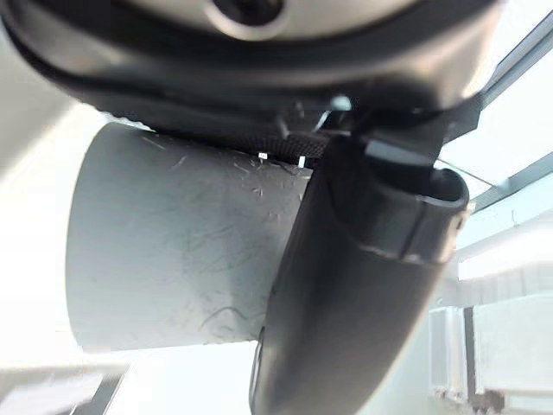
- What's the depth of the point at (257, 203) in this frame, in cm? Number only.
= 8.4
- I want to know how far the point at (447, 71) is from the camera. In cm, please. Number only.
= 4.6
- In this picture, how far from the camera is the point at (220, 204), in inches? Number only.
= 3.2
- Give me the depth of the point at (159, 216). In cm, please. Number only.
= 7.7
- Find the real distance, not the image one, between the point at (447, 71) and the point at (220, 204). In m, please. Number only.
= 0.064
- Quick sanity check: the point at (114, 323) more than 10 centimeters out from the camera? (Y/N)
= N
